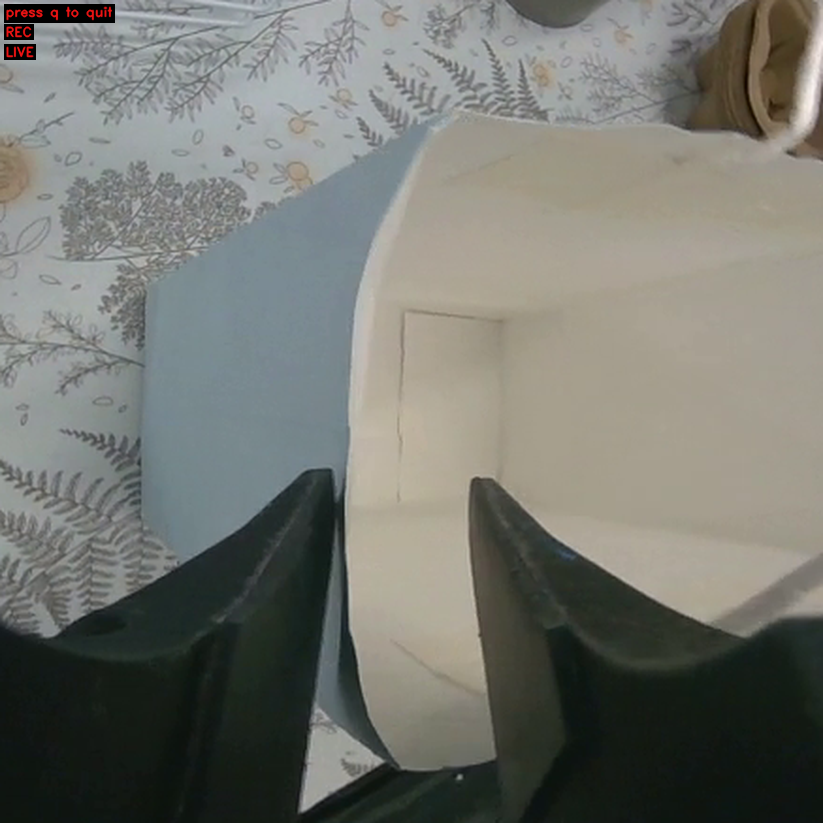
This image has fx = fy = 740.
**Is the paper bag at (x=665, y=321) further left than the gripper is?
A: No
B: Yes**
A

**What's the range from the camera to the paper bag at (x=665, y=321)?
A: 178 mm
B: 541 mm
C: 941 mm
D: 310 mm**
D

